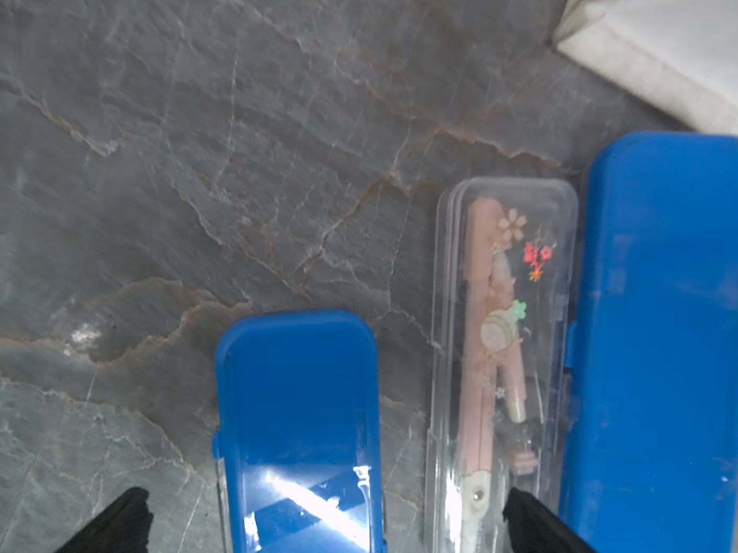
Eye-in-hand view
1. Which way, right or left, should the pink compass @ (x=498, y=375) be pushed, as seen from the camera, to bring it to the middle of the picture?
Left.
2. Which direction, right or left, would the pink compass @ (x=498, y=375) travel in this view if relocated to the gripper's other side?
Left.
